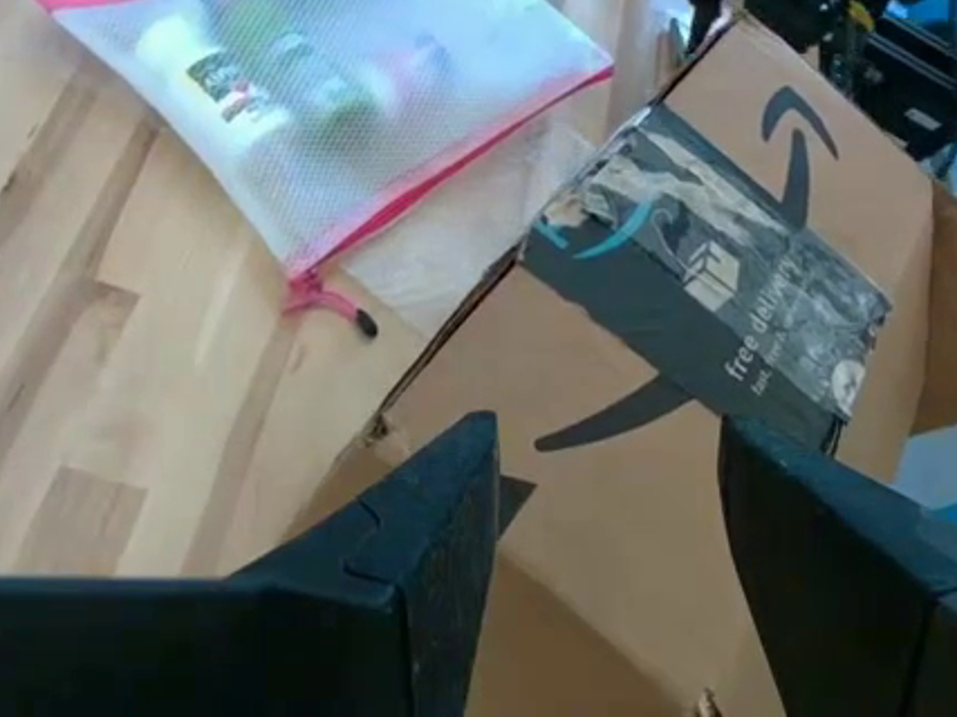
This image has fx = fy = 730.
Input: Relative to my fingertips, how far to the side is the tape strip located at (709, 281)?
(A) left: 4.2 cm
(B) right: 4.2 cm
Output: B
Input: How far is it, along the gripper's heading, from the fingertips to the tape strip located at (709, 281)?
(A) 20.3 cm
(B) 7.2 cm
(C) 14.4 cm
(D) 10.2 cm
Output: D
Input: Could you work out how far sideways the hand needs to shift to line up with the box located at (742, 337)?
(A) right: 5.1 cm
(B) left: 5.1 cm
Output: A
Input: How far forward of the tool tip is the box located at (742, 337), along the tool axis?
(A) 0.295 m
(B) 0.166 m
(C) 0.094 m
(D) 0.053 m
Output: C
